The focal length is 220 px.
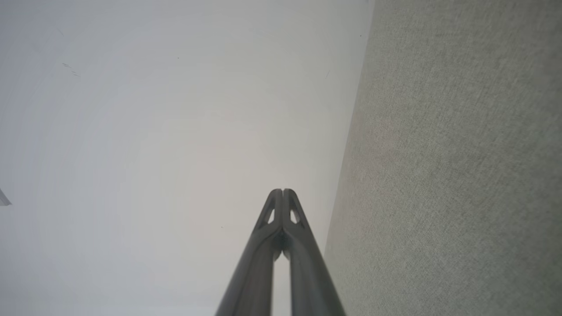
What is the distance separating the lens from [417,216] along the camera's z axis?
0.187m

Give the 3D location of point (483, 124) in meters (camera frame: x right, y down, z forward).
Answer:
(0.123, -0.020, 0.128)

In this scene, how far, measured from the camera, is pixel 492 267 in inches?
4.82

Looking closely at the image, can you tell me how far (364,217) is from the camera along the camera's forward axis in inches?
11.79

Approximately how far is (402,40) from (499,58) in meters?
0.113

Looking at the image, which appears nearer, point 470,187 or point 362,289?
point 470,187

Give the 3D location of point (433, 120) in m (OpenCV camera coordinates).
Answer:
(0.120, -0.029, 0.167)

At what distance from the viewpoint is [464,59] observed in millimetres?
139

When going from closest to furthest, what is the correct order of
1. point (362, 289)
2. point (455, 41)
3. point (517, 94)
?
point (517, 94) → point (455, 41) → point (362, 289)

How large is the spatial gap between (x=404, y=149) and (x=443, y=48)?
0.289ft

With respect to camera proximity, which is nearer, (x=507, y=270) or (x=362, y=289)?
(x=507, y=270)

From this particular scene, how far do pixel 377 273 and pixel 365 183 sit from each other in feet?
0.362

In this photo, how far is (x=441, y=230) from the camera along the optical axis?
0.160m

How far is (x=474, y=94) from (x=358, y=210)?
0.220 m

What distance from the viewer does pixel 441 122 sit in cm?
16.0

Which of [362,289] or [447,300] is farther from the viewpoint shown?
[362,289]

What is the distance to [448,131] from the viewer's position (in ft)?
0.504

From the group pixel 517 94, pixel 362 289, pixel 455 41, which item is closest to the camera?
pixel 517 94

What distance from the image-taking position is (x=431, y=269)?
17.1 cm

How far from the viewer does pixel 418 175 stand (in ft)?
0.608

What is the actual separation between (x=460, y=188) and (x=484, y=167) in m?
0.022

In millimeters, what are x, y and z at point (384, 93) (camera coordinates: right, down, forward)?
(118, -72, 244)

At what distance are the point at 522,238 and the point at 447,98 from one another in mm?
98
